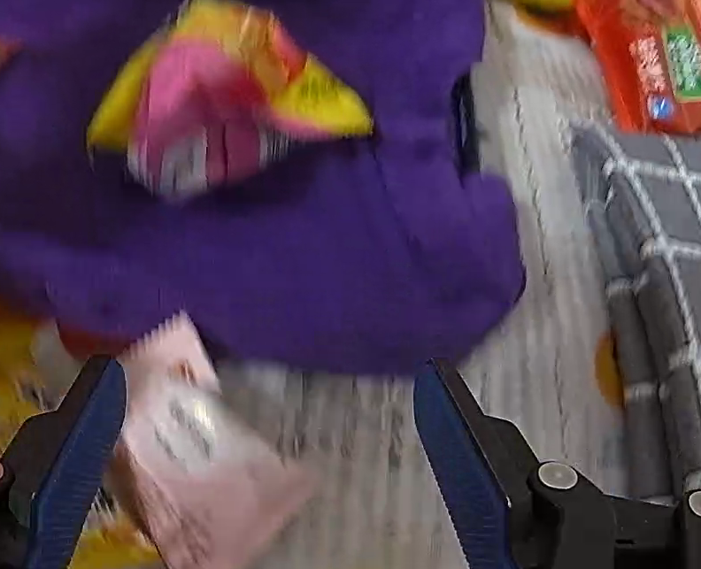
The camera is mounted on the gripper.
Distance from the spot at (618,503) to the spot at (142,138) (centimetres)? My estimate is 16.3 centimetres.
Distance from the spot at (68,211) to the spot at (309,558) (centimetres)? My estimate is 15.6 centimetres.
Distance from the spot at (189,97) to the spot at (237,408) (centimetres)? My estimate is 10.1 centimetres.
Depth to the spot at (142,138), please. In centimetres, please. The camera is 16.2 centimetres from the spot at (142,138).
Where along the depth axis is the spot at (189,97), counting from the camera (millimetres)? That's 158 millimetres.
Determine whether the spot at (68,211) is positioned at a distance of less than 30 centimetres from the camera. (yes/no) yes
